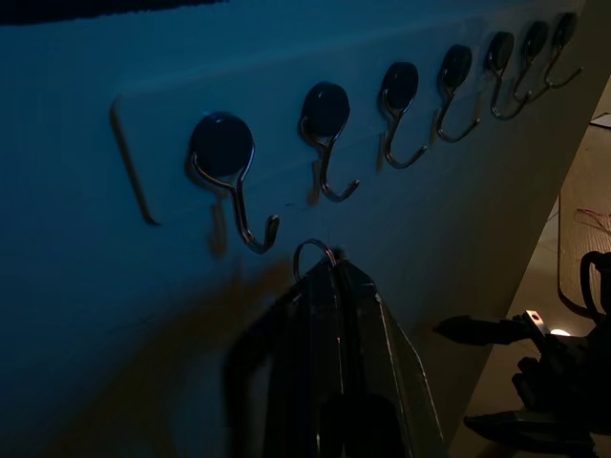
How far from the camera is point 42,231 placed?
99mm

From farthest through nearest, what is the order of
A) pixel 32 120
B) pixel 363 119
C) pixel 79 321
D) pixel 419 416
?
1. pixel 363 119
2. pixel 79 321
3. pixel 32 120
4. pixel 419 416

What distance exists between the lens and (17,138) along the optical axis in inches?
3.43

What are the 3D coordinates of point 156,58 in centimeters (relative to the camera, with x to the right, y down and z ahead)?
(-3.9, -4.5, 9.9)

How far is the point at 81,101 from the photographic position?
0.092 metres

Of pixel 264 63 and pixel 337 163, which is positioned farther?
pixel 337 163

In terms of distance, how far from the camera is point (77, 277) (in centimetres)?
11.0

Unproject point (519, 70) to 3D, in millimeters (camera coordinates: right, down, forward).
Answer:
(130, -98, 232)

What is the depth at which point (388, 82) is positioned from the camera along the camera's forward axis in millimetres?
154

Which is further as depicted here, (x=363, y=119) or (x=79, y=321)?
(x=363, y=119)

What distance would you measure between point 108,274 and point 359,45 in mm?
117

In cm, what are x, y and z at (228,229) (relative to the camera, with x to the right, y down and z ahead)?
(-2.8, 0.0, 13.7)

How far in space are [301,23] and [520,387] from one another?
0.974 feet

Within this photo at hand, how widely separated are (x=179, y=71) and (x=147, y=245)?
5.3 cm

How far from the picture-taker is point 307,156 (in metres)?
0.145

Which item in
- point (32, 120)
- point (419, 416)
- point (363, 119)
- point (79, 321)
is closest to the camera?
point (419, 416)

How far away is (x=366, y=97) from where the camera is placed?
0.152 m

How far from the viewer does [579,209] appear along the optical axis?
0.638 meters

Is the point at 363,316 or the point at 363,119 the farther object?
the point at 363,119

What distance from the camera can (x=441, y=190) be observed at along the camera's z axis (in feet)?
0.773

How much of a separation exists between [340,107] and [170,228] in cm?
7.3

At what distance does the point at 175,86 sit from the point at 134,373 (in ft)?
0.332

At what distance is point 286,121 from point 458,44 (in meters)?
0.104
